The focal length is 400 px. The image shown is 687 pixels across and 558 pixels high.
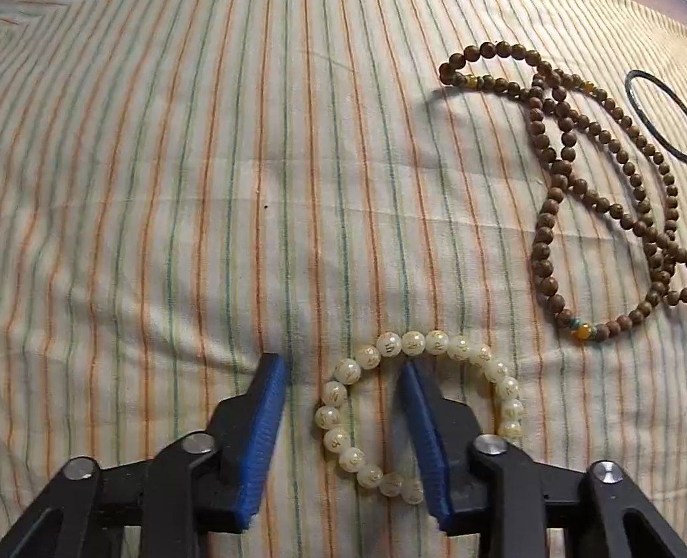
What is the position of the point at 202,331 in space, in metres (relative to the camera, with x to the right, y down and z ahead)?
(-0.043, 0.016, 0.118)

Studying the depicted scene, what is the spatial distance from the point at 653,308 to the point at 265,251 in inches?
6.16

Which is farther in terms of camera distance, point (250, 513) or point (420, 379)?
point (420, 379)

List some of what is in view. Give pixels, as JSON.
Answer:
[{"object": "pale bead bracelet", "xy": [414, 343]}]

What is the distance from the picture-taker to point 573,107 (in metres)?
0.162

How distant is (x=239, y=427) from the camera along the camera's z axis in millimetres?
84

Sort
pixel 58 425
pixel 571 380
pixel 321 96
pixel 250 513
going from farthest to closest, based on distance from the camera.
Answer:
1. pixel 321 96
2. pixel 571 380
3. pixel 58 425
4. pixel 250 513

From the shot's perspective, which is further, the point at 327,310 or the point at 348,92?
the point at 348,92

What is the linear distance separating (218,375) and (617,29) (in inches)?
12.74

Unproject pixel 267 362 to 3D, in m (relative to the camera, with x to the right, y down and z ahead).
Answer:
(-0.021, 0.024, 0.112)

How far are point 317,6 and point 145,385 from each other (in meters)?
0.180

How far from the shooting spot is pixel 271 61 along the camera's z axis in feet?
0.492

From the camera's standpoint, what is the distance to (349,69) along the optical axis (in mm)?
152

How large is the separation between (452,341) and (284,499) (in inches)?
2.81

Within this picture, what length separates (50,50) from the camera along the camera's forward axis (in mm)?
142

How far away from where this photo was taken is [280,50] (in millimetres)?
152

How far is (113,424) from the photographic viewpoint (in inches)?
4.18

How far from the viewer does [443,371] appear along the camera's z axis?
0.123 metres
